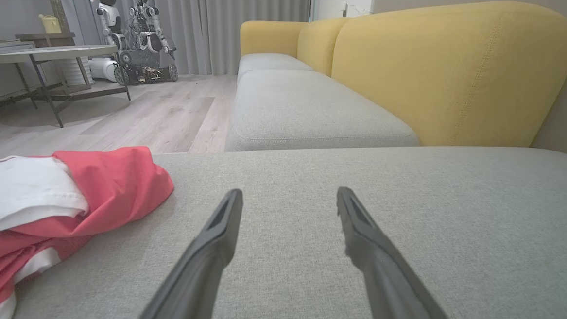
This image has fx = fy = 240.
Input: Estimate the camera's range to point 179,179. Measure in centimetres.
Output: approximately 36.2 cm
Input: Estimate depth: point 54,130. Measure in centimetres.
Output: approximately 151.5 cm
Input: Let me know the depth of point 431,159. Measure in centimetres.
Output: approximately 43.0 cm
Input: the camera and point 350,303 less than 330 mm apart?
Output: yes
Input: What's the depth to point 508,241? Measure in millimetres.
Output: approximately 246 mm
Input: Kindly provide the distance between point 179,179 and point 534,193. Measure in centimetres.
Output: approximately 53.6 cm
